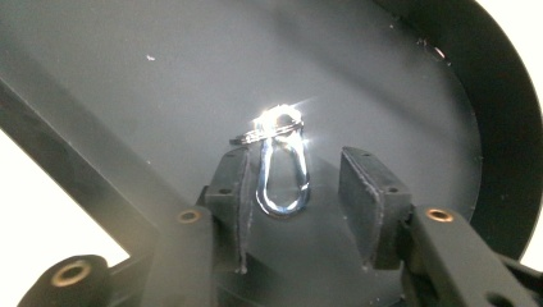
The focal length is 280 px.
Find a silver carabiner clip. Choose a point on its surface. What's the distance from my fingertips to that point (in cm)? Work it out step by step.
Where the fingertips would meet: pixel (293, 169), depth ≈ 11.2 cm
Silver carabiner clip: pixel (282, 133), depth ≈ 12.8 cm
Forward = object depth − fingertip depth = 12.8 − 11.2 = 1.6 cm
Right of the fingertips ≈ -0.4 cm
Down from the fingertips ≈ -1.6 cm
Distance = √(forward² + right² + down²) = √(1.6² + (-0.4)² + (-1.6)²) = 2.3 cm
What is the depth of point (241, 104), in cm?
13.1
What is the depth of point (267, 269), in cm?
12.0
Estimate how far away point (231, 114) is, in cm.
13.1
